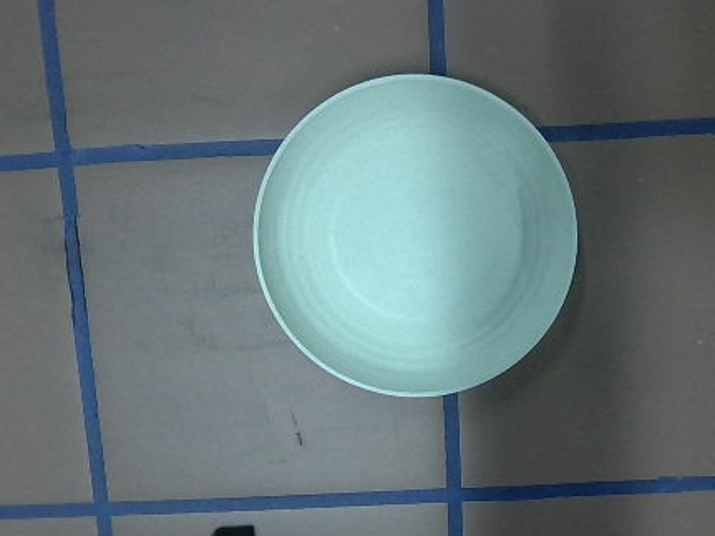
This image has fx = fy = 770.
does the camera sit more than 930 mm from point <193, 108>
A: No B: Yes
A
camera to point <291, 311> distance pls
A: 486 mm B: 934 mm
A
Compute the norm of the vector from point <30, 342> to point <67, 360>.
A: 58 mm B: 26 mm C: 12 mm
B
Please estimate how far point <639, 319> lies from point <193, 108>.
A: 519 mm B: 849 mm C: 194 mm D: 318 mm
D
Point <67, 360> is how far from the camera?
A: 530 mm B: 271 mm C: 138 mm
A
